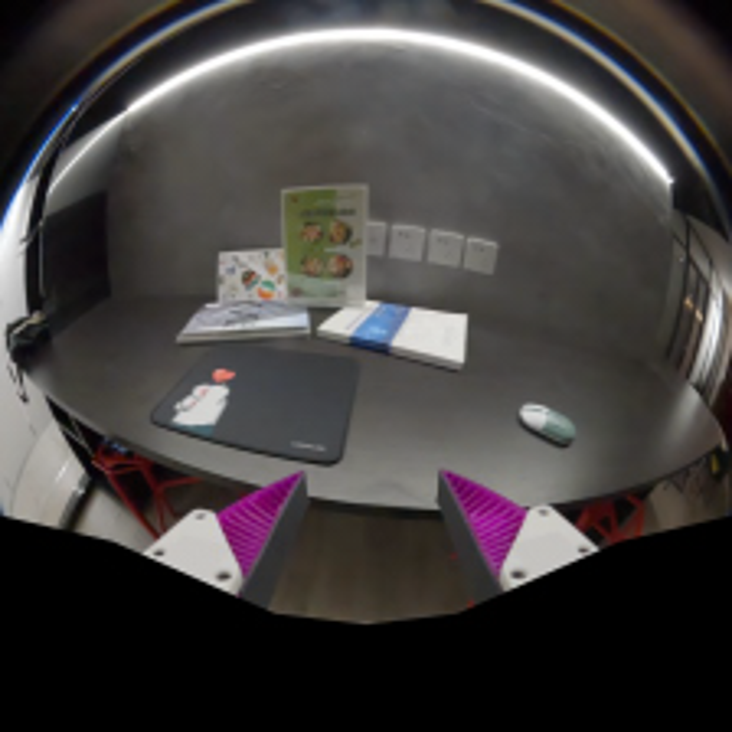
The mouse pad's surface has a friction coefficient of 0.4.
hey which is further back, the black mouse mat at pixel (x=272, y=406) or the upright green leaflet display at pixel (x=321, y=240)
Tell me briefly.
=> Probably the upright green leaflet display.
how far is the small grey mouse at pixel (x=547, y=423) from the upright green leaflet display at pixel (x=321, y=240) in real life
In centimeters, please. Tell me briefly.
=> Roughly 61.3 centimeters in a straight line.
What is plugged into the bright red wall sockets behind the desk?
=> The wall plates behind the desk are white, not red, and nothing appears to be plugged into them.
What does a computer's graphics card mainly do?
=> It produces the images that are shown on the screen.
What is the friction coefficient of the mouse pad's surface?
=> It is 0.4.
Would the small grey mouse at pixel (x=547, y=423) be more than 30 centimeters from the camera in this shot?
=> Yep
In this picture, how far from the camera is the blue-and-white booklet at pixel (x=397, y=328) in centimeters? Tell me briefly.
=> Roughly 61.2 centimeters from the viewpoint.
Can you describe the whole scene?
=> A wide-angle view looks over a dark tabletop holding a mouse pad, a computer mouse, some booklets and an upright green leaflet. Behind it is a plain grey wall with white wall plates and a bright strip of light above. Two gripper jaws with purple ribbed inner sides reach in from the bottom, and red metal furniture legs show below the table.
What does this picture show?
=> It shows a dark desk against a grey wall, with a few office items on it and a gripper's two jaws in the foreground.
